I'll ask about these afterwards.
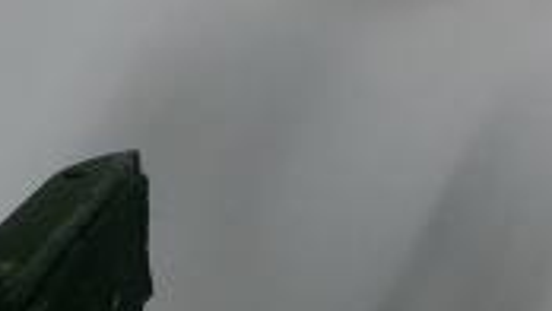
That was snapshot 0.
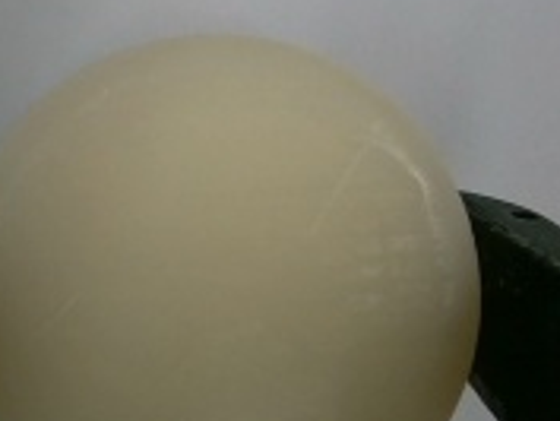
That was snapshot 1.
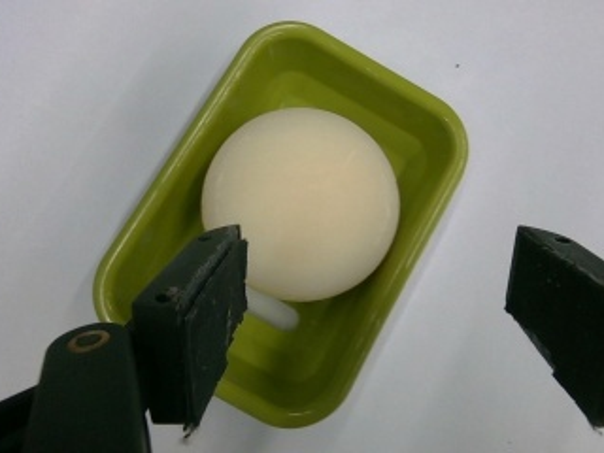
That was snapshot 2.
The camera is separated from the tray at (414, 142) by 0.165 metres.
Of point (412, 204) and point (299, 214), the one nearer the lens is point (299, 214).
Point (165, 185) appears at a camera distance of 0.144 metres.
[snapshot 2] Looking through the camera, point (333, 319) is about 0.158 metres away.
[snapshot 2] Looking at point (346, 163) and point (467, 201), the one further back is point (467, 201).
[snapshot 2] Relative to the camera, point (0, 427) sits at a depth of 0.062 metres.
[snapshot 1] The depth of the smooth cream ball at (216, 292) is 0.075 metres.
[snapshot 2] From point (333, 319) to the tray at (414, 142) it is 0.079 metres.
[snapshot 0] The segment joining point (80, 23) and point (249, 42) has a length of 0.050 metres.
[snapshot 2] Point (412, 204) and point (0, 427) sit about 0.129 metres from each other.
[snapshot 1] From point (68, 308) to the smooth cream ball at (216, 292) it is 0.016 metres.
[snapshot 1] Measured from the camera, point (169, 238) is 0.073 metres away.
